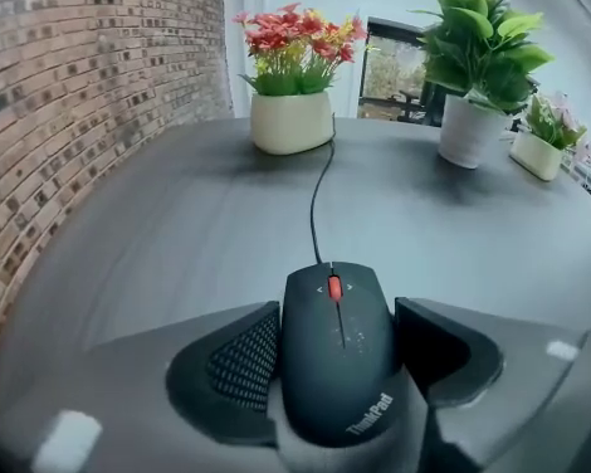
The offset in depth of pixel (391, 196) relative to the computer mouse at pixel (337, 359) is 11.4 centimetres.
The image puts pixel (174, 141) at a depth of 35.5 centimetres.
Seen from the camera, pixel (416, 274) lies at a depth of 12.3 centimetres.
The distance between the lens and pixel (379, 301) is 8.7 centimetres.
Pixel (306, 123) appears at a camera distance of 23.1 centimetres.
Along the camera's viewing axis, pixel (199, 351) is 5.4 centimetres out.
